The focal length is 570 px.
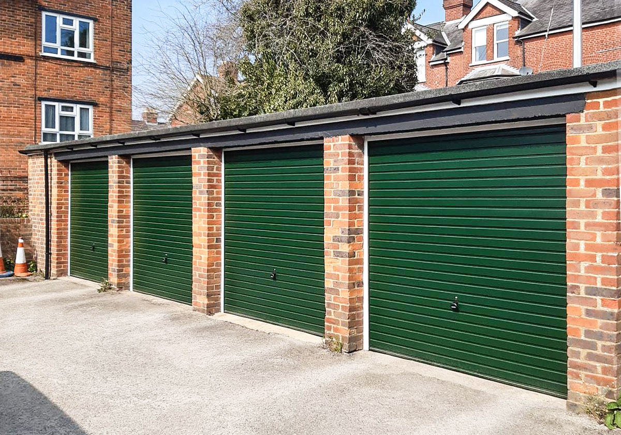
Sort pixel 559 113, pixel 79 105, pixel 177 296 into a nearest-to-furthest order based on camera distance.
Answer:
pixel 559 113, pixel 177 296, pixel 79 105

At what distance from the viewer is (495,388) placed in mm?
5500

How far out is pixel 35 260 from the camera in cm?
1370

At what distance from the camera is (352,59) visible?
17.0 metres

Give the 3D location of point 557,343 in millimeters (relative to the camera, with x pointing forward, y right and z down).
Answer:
(5227, 2271, 1156)

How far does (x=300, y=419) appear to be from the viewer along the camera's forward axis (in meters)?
4.87

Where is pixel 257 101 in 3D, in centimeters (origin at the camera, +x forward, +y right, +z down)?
(1833, -170, -375)

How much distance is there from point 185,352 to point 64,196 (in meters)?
7.60

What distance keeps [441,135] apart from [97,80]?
16.1m

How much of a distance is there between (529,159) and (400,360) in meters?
2.66

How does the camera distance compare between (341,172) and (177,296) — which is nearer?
(341,172)

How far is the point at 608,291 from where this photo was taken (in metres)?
4.65

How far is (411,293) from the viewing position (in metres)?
6.43

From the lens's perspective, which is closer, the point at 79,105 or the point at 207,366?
the point at 207,366

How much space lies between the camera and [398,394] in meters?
5.36

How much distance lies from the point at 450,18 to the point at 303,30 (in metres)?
18.0

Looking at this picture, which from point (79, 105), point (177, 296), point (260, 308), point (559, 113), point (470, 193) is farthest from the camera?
point (79, 105)

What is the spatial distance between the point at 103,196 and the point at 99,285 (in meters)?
1.84

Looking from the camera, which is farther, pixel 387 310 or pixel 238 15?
pixel 238 15

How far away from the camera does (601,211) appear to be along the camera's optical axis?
468 centimetres

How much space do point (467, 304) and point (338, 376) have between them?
1537 mm

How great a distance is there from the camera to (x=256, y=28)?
18.5 metres

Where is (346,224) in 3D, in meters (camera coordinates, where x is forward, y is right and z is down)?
(6.72, 0.43, 0.08)
